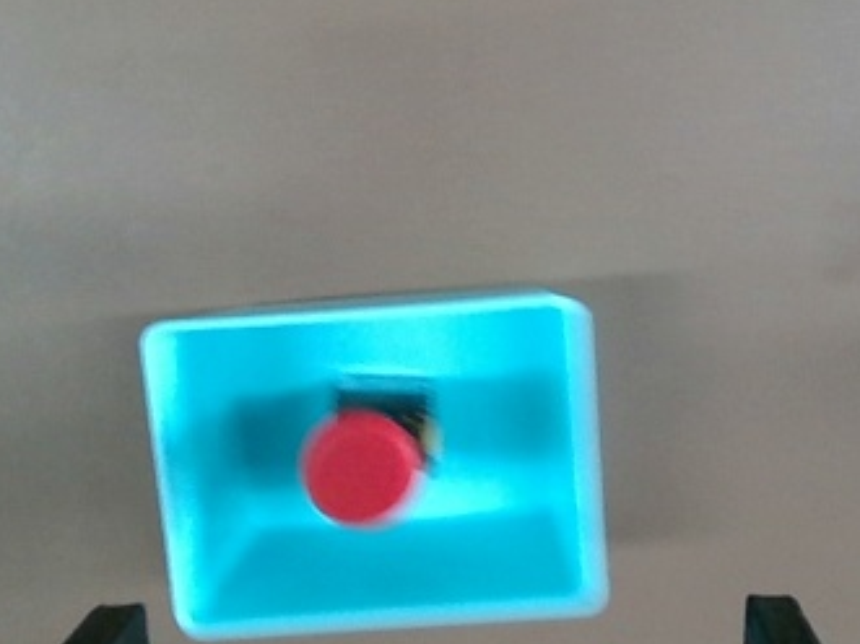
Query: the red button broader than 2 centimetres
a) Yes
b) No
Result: a
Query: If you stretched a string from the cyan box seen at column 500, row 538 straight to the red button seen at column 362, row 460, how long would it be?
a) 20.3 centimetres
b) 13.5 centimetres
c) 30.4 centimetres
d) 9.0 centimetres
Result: d
